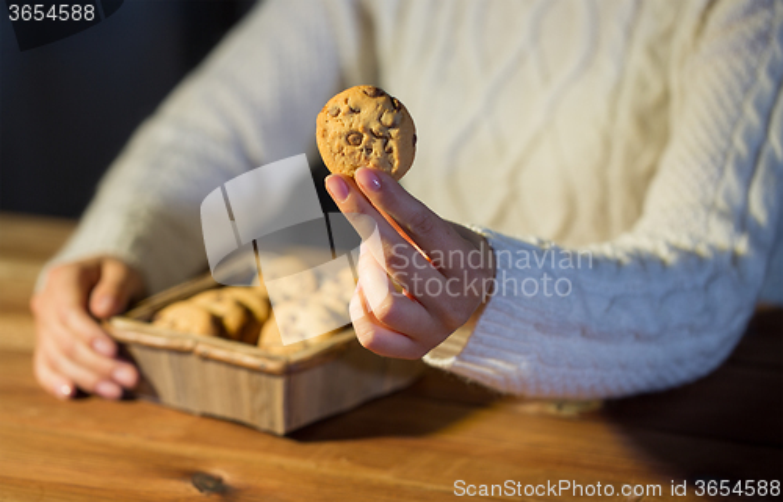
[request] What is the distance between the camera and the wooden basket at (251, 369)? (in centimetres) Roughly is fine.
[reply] 63 cm.
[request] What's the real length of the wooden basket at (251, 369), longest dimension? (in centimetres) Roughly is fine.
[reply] 23 cm.
